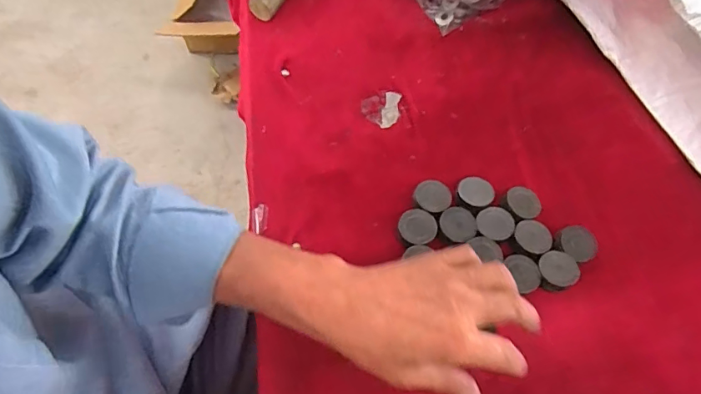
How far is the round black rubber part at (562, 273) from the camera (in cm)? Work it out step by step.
Endpoints: (539, 270), (580, 270)
Real size ≈ 3.5 cm
Size in pixels = 580 - 539 = 41 px
Focal length ≈ 470 px
Depth = focal length · real size / size in pixels = 470 · 3.5 / 41 = 40.1 cm
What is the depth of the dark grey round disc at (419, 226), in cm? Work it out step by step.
Endpoints: (397, 226), (437, 226)
Real size ≈ 3.6 cm
Size in pixels = 437 - 397 = 40 px
Depth = focal length · real size / size in pixels = 470 · 3.6 / 40 = 42.3 cm
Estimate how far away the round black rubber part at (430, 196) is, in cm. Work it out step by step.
Endpoints: (412, 196), (452, 195)
Real size ≈ 3.7 cm
Size in pixels = √((452 - 412)² + (196 - 195)²) = 40 px
Depth = focal length · real size / size in pixels = 470 · 3.7 / 40 = 43.5 cm
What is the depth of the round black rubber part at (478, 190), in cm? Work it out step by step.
Endpoints: (456, 192), (495, 192)
Real size ≈ 3.5 cm
Size in pixels = 495 - 456 = 39 px
Depth = focal length · real size / size in pixels = 470 · 3.5 / 39 = 42.2 cm
